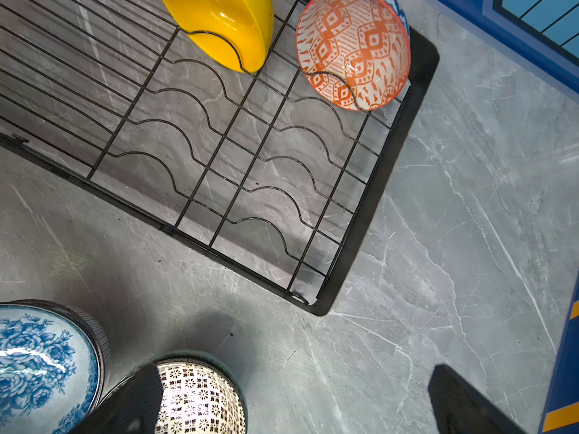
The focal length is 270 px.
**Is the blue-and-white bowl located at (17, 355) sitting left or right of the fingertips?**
left

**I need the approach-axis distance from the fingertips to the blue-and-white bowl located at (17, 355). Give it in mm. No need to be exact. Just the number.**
87

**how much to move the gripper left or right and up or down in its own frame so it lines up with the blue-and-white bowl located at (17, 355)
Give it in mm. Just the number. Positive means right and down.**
[-225, 94]

